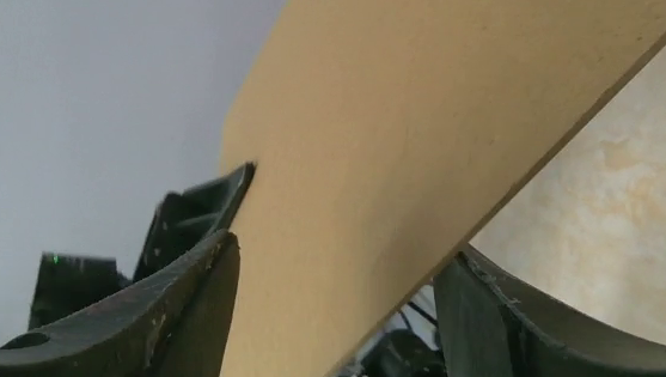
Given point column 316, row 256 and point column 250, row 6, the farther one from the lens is point column 250, row 6.
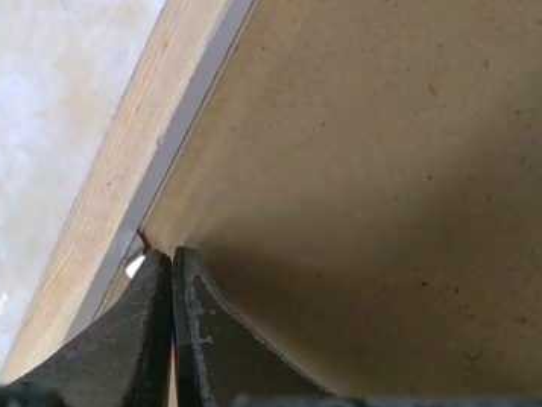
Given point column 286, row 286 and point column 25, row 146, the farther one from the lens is point column 25, row 146.
